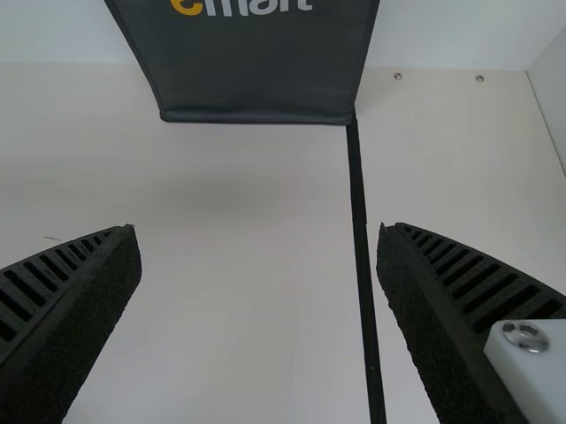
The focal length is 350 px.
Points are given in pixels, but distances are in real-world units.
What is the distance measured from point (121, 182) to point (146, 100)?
148mm

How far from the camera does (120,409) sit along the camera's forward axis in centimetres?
36.9

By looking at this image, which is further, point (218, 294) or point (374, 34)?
point (374, 34)

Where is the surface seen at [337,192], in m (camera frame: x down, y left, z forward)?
(-0.027, -0.075, 0.485)

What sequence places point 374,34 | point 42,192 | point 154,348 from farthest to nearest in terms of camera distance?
point 374,34
point 42,192
point 154,348

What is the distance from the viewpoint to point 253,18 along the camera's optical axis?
15.18 inches

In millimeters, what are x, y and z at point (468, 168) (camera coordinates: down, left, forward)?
(-64, -271, 507)

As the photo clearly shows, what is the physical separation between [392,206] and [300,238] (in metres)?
0.14

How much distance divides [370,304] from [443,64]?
0.43 metres

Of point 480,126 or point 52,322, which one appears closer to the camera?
point 52,322

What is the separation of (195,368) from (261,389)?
7.8 centimetres

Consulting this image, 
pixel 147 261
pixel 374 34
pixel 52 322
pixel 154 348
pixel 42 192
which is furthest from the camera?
pixel 374 34

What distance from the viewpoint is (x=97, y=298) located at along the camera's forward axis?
0.282 feet

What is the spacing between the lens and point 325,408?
375 millimetres

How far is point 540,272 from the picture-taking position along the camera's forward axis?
445mm

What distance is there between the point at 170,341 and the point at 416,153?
16.62 inches

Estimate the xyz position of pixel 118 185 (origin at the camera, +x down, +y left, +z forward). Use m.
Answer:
(-0.037, 0.230, 0.482)

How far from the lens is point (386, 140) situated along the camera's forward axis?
0.52 m

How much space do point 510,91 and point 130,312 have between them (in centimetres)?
66.4

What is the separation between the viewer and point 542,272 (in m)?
0.45

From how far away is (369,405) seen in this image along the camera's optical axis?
377 mm

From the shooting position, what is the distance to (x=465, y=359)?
0.06 m

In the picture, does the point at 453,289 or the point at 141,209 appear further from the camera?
the point at 141,209
